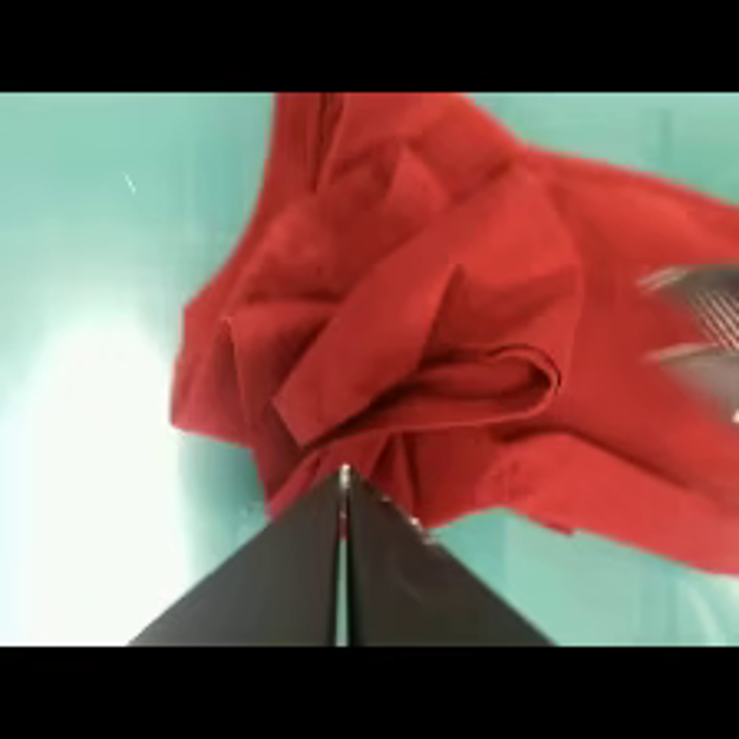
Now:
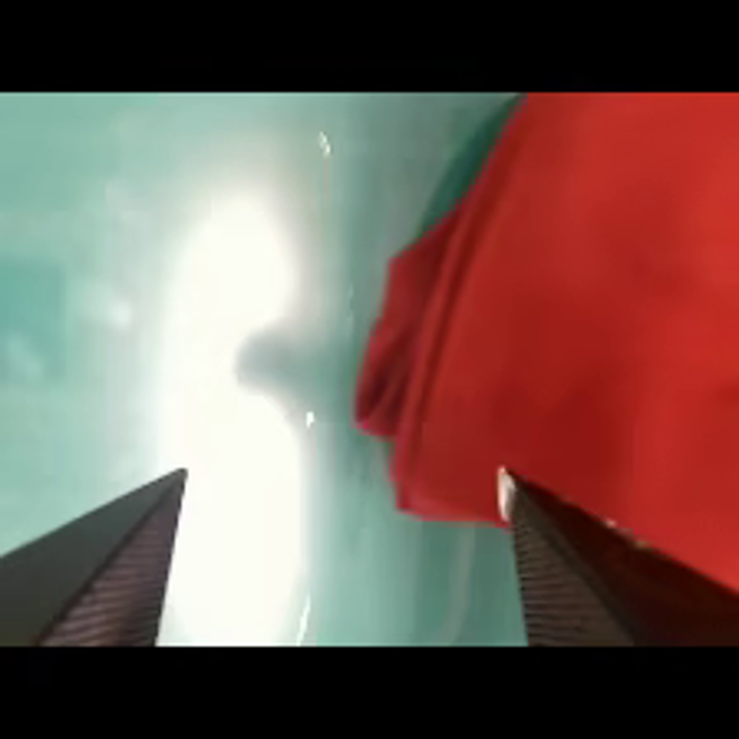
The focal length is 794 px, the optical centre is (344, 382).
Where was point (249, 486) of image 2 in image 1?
[75, 444]
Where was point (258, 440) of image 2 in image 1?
[83, 406]
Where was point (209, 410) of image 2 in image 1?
[41, 383]
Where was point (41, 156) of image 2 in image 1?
out of view
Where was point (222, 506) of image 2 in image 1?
[53, 462]
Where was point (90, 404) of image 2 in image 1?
out of view
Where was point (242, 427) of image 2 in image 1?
[69, 395]
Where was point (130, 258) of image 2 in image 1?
out of view
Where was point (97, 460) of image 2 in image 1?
out of view
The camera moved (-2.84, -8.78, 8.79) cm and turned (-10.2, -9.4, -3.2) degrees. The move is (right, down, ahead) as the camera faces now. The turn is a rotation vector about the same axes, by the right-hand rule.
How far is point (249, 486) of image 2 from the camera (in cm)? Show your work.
Same point in image 1: (75, 444)
Lens distortion: small
With the camera's turn undone = (75, 444) rotated by (10.2, 9.4, 3.2) degrees = (214, 291)
Parallax in y = 291 - 486 = -195 px
Pixels from centre = 291 - 382 = -91 px
Depth = (focal length · move down - pixels from centre · move ahead) / parallax = (794 · (-8.78) - (-91) · 8.79) / (-195) = (-6971.32 - (-799.89)) / (-195) = -6171.43 / (-195) = 31.6 cm
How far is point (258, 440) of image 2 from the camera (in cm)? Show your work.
Same point in image 1: (83, 406)
Lens distortion: small
With the camera's turn undone = (83, 406) rotated by (10.2, 9.4, 3.2) degrees = (222, 255)
Parallax in y = 255 - 440 = -185 px
Pixels from centre = 255 - 382 = -127 px
Depth = (focal length · move down - pixels from centre · move ahead) / parallax = (794 · (-8.78) - (-127) · 8.79) / (-185) = (-6971.32 - (-1116.33)) / (-185) = -5854.99 / (-185) = 31.6 cm
